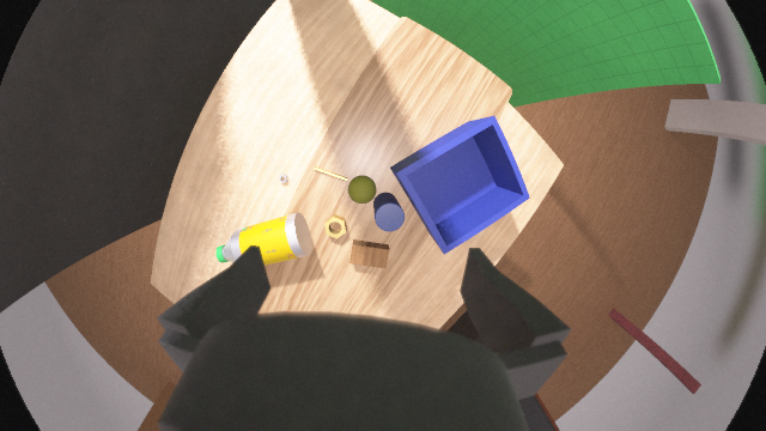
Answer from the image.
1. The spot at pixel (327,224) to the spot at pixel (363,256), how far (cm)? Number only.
7.7
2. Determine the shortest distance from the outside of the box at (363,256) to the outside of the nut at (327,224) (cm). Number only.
2.1
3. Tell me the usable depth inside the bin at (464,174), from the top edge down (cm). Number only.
8.4
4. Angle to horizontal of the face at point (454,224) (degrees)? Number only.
90
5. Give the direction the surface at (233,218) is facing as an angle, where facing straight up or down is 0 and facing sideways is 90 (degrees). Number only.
0
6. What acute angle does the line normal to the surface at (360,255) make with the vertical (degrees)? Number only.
0
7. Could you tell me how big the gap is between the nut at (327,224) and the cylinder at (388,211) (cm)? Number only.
5.0
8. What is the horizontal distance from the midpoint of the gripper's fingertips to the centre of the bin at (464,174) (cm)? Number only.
13.6
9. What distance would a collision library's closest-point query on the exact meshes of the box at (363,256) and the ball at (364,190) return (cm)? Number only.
6.7
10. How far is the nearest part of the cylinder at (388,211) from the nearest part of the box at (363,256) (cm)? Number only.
4.8
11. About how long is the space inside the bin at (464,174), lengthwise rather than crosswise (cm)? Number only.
13.4
